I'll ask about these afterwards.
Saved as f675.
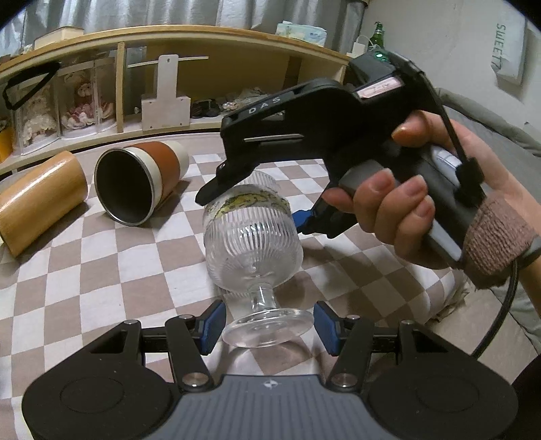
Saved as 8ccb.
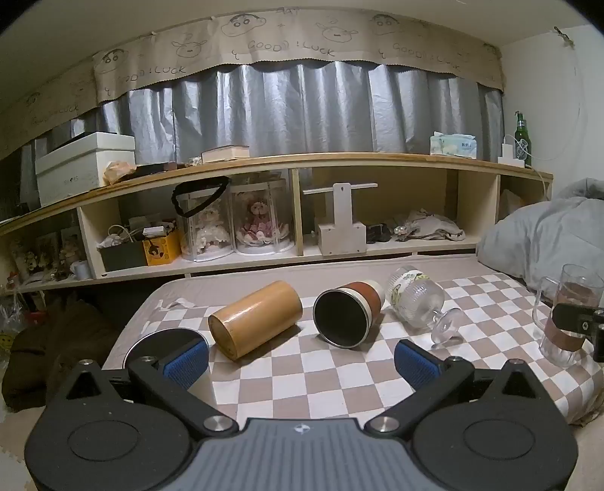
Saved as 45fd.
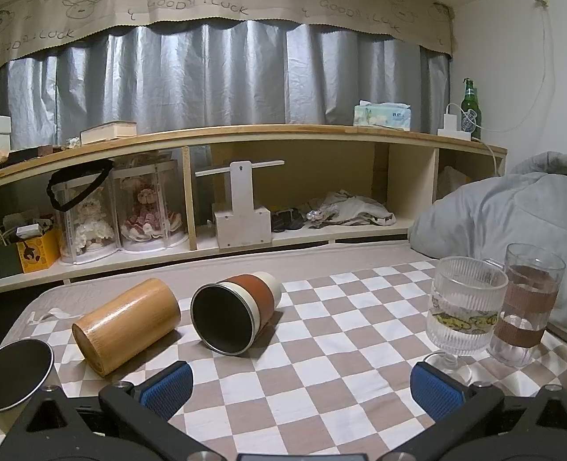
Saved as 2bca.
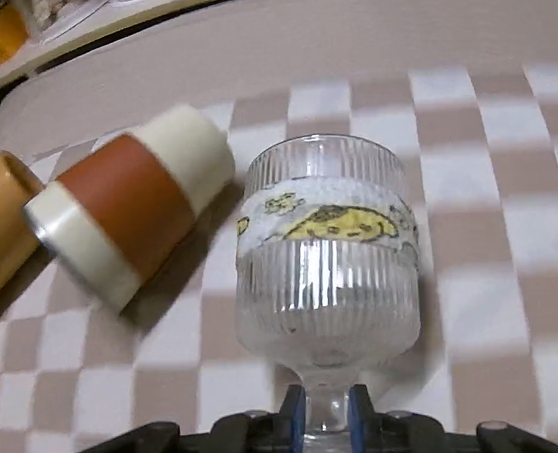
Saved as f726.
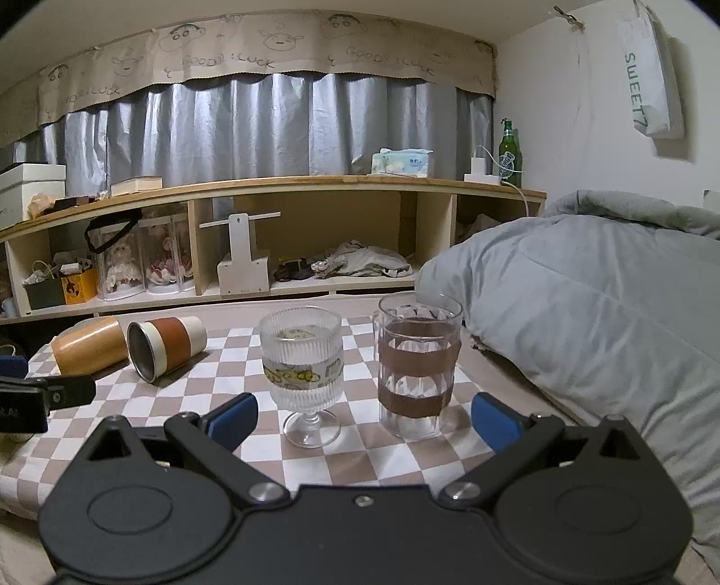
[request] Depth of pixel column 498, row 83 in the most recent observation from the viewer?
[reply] Around 103.7 cm.
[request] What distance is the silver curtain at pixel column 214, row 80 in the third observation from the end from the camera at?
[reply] Around 97.9 cm.
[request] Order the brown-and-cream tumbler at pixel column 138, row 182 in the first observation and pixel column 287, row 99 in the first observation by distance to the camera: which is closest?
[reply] Pixel column 287, row 99 in the first observation.
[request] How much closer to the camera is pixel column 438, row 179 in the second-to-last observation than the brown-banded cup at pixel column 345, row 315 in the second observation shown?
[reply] 15.6 cm.
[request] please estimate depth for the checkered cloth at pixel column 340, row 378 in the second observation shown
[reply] Around 32.6 cm.
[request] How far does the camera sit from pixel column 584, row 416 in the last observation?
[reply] Around 40.6 cm.
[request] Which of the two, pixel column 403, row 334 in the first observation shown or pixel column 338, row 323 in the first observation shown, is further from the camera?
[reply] Pixel column 338, row 323 in the first observation shown.
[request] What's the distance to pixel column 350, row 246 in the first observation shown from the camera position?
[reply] Around 27.4 cm.
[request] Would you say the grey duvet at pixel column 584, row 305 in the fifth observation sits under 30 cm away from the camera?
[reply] No.
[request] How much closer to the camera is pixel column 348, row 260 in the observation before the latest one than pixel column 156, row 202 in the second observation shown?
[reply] 82.6 cm.
